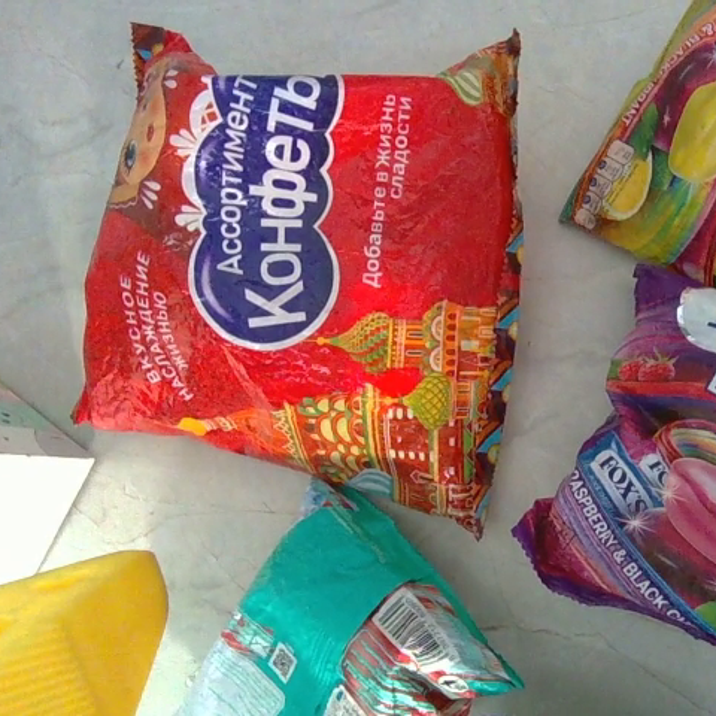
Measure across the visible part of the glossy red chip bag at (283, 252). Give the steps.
True span ≈ 18.4 cm
Edges: (101, 225), (519, 288)
Span in pixels = √((519 - 101)² + (288 - 225)²) = 423 px
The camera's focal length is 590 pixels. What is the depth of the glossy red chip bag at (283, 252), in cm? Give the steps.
Distance = focal length · true span / span in pixels = 590 · 18.4 / 423 = 25.7 cm
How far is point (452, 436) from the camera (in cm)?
24.9
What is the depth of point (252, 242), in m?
0.241
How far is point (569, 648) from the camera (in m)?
0.250
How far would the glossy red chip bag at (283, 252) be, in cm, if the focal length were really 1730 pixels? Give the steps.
Distance = focal length · true span / span in pixels = 1730 · 18.4 / 423 = 75.3 cm
